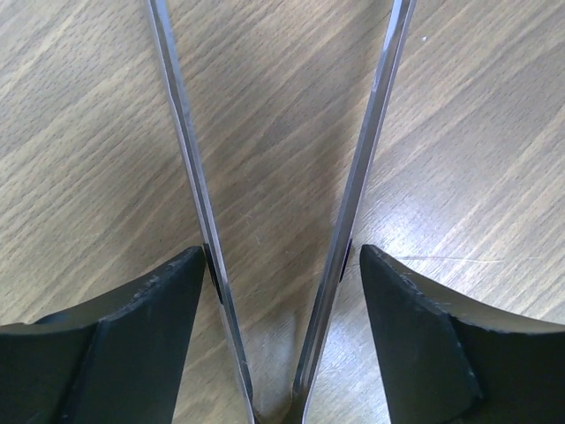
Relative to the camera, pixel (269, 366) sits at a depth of 16.3 centimetres.
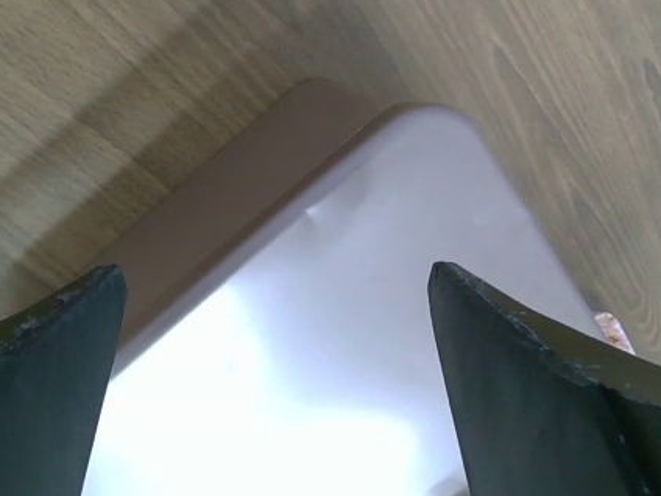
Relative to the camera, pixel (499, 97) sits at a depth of 30.2 centimetres.
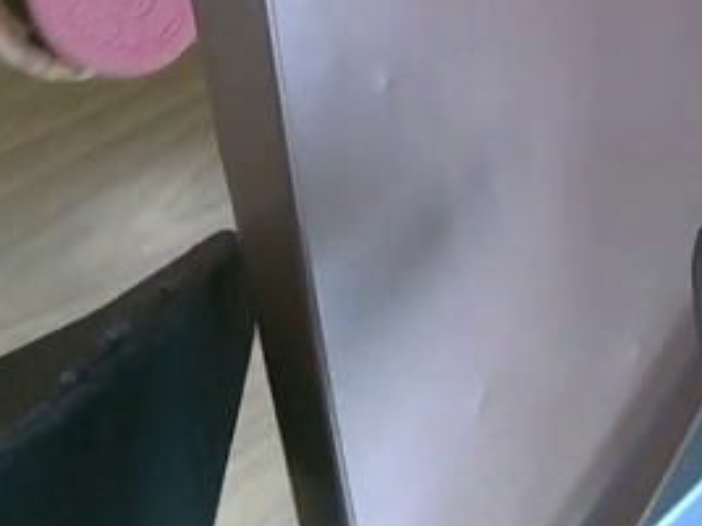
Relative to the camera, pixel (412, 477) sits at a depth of 17.8 centimetres.
